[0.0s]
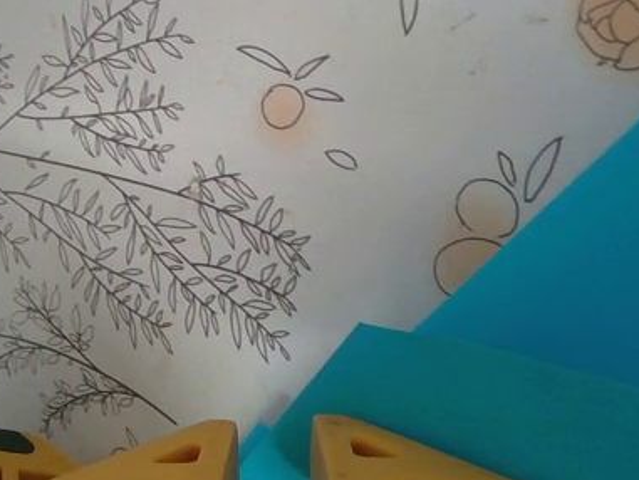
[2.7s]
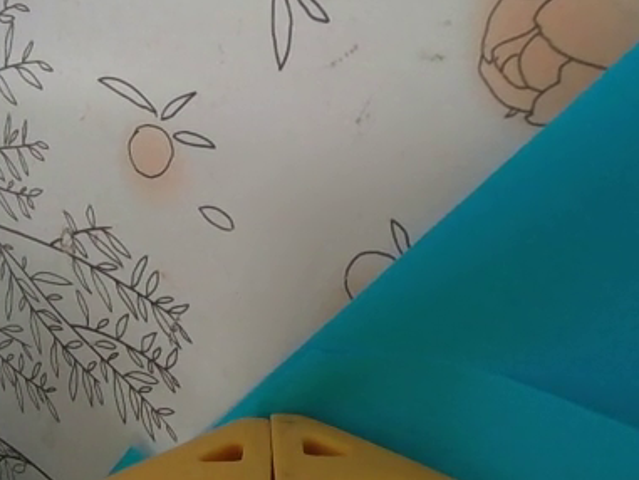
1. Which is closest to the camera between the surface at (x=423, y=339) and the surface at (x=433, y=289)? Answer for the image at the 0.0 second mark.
The surface at (x=423, y=339) is closest.
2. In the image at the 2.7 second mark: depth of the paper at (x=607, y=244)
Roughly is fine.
I'd estimate 7 centimetres.
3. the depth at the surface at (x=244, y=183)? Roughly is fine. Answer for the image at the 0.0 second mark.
12 centimetres.
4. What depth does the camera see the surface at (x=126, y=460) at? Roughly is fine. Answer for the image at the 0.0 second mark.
It's 8 centimetres away.
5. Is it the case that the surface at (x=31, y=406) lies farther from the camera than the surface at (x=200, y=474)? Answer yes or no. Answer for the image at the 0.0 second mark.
yes
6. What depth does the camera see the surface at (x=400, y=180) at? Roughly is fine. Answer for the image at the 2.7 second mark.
The surface at (x=400, y=180) sits about 8 centimetres away.
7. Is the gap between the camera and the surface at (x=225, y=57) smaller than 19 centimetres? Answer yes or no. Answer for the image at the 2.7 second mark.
yes
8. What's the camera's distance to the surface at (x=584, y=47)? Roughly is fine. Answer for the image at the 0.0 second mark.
Roughly 9 centimetres from the viewpoint.
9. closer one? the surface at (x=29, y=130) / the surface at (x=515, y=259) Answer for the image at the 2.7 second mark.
Closer: the surface at (x=515, y=259)
